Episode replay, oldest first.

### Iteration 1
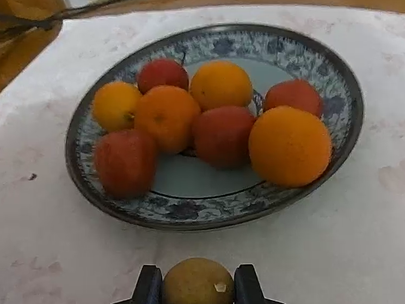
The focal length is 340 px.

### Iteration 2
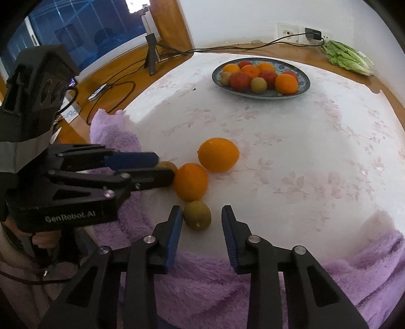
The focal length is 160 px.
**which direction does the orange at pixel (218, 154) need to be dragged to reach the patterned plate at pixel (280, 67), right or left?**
right

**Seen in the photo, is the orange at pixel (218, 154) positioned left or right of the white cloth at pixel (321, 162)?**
left

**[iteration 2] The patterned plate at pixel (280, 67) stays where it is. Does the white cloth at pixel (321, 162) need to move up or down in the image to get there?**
up

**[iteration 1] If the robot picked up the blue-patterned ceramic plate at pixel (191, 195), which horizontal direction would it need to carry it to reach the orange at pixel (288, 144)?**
right

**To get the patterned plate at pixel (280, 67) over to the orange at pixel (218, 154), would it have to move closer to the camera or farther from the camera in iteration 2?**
closer

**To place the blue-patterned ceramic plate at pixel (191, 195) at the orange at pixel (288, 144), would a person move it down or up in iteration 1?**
up

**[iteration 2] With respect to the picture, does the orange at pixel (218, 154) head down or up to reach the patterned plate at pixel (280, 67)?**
up

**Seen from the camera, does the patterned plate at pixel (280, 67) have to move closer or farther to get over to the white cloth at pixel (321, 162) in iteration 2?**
closer

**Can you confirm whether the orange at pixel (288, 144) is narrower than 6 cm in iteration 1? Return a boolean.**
true

